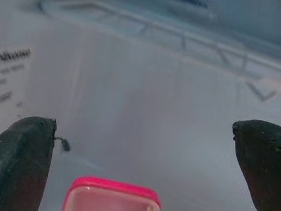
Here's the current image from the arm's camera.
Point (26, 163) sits 6.9 cm from the camera.
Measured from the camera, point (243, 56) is 26.0 cm away.
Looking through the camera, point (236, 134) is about 10.1 cm away.
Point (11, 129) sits 7.7 cm from the camera.
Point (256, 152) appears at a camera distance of 8.8 cm.
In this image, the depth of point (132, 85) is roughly 27.0 cm.
